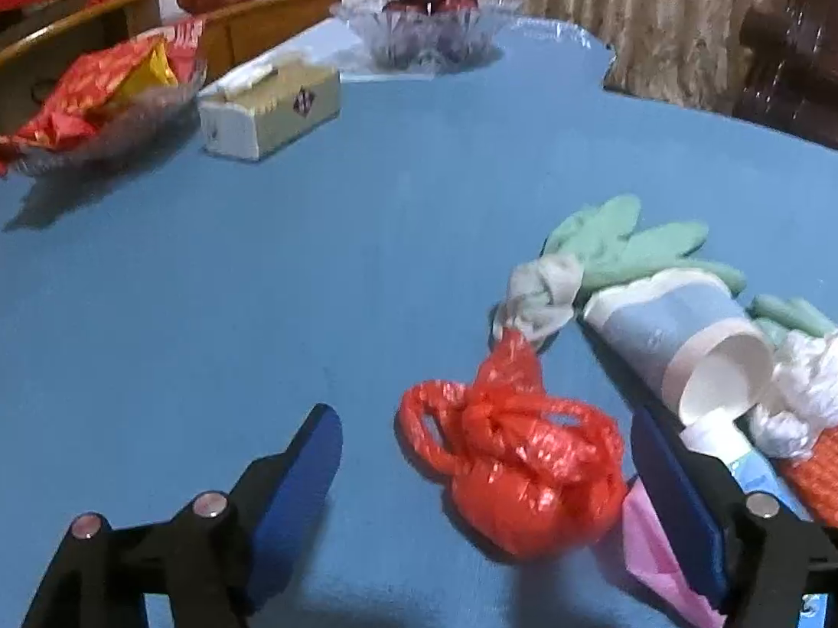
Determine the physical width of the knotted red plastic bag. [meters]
0.055 m

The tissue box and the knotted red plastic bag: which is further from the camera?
The tissue box

